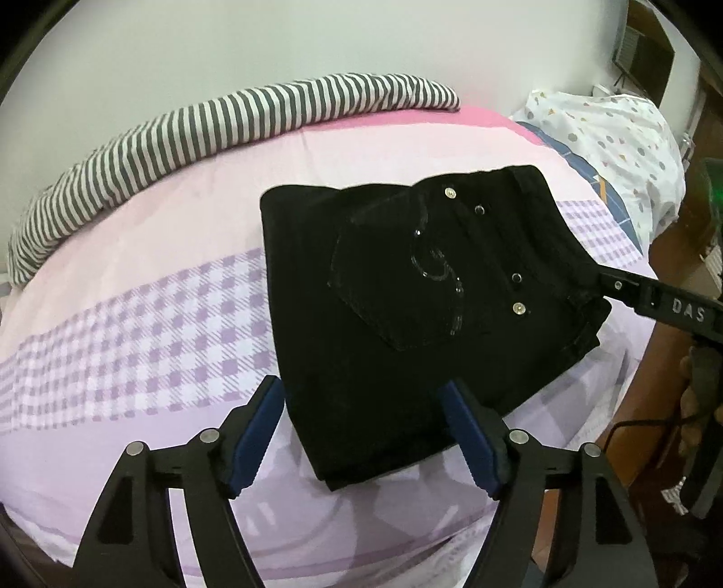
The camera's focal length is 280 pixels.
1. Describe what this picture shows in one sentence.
A folded black garment lies on a pink and purple checked sheet, with a striped cushion-like roll behind it and black gripper parts in the foreground.
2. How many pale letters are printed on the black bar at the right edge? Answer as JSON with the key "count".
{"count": 3}
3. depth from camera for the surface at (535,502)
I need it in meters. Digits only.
0.043
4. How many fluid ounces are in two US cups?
Two US cups equal 16 US fluid ounces.
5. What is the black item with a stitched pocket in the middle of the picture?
A folded garment
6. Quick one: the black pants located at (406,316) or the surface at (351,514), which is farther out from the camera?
black pants located at (406,316)
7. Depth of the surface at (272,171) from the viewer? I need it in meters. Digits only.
0.315
